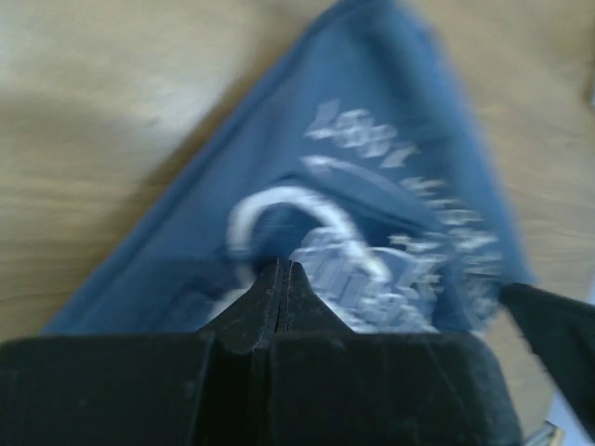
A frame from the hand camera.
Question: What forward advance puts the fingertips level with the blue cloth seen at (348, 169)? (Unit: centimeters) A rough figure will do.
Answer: About 5 cm.

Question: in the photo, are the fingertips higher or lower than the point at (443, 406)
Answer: The fingertips are higher in the photo.

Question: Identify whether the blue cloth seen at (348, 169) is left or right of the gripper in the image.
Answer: Right, no doubt.

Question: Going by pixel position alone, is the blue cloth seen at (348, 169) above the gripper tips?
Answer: Yes.

